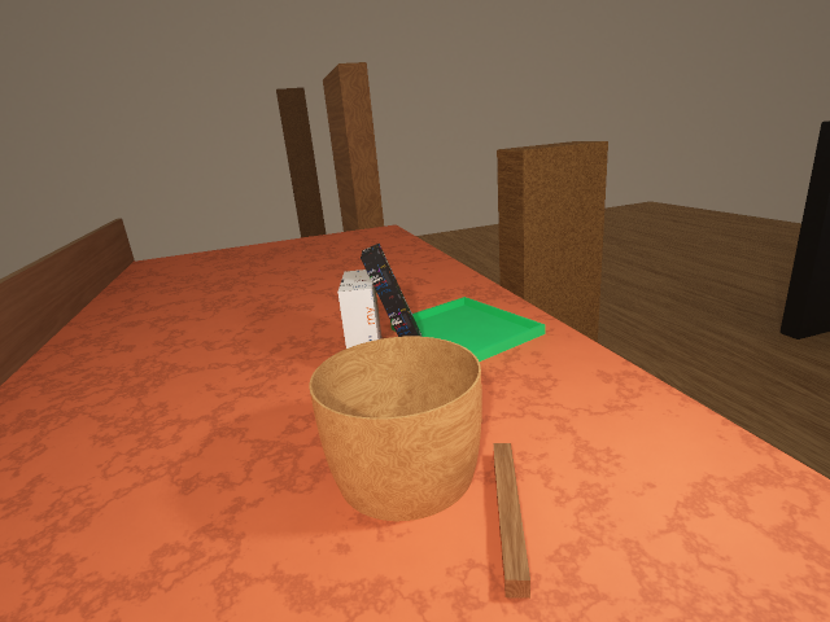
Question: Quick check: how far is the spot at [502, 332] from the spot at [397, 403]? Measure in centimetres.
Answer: Approx. 35.0 centimetres.

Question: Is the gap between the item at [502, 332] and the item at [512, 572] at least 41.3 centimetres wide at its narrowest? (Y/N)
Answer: N.

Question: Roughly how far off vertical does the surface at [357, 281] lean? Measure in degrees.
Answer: Approx. 90°.

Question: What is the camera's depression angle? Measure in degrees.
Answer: Approx. 21°.

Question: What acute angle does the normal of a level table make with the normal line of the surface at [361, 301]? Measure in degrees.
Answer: Approx. 90°.

